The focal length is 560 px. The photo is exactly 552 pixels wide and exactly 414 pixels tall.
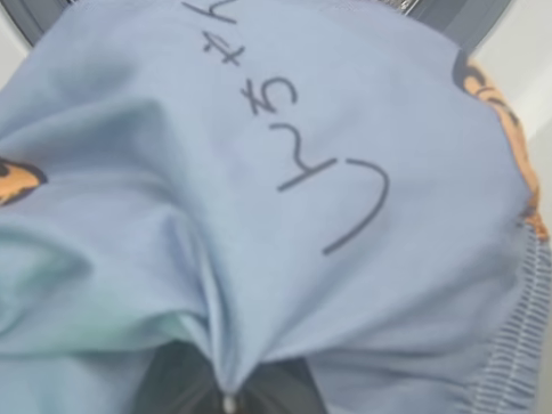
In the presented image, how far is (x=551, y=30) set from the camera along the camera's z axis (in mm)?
361

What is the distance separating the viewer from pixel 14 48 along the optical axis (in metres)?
0.32

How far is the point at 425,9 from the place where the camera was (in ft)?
1.22

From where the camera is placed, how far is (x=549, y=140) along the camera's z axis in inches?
15.68
